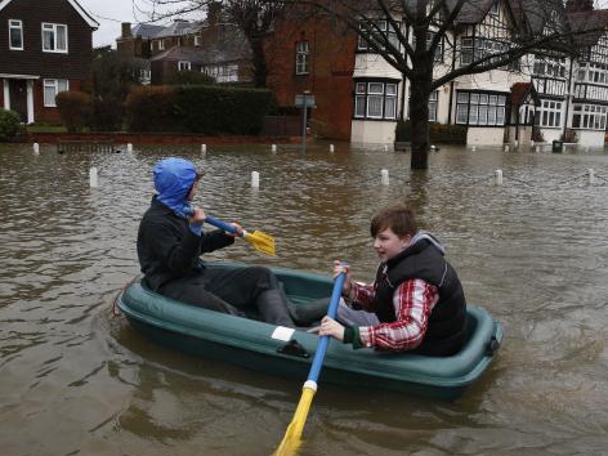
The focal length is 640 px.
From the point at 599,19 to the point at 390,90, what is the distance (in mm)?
19116

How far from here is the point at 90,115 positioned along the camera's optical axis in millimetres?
28696

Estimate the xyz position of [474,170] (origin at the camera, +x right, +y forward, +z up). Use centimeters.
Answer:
(594, 2193, 200)

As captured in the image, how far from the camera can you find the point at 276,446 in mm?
3888

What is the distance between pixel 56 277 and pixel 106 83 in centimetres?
3424

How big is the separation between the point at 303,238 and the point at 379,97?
27964 mm

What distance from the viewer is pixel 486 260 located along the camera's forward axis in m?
8.57

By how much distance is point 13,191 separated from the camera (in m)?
13.4

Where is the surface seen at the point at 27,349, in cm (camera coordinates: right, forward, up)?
(-219, 526, -97)

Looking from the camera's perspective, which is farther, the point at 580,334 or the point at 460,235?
the point at 460,235

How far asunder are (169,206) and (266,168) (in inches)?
595

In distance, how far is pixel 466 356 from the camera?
4.16m

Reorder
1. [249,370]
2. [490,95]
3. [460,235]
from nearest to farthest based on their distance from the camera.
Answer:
[249,370] → [460,235] → [490,95]

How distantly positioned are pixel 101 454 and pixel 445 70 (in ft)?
122

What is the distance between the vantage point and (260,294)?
5.19 m

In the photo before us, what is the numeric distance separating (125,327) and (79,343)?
43cm

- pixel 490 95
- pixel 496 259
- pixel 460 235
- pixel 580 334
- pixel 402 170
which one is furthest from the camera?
pixel 490 95

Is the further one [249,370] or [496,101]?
[496,101]

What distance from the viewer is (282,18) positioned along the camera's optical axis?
17951 millimetres

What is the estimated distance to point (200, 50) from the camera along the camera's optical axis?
62.6m

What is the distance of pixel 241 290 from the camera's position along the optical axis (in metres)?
5.29

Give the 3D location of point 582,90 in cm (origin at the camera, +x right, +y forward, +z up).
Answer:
(2320, 5185, 1142)

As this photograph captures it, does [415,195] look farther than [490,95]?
No
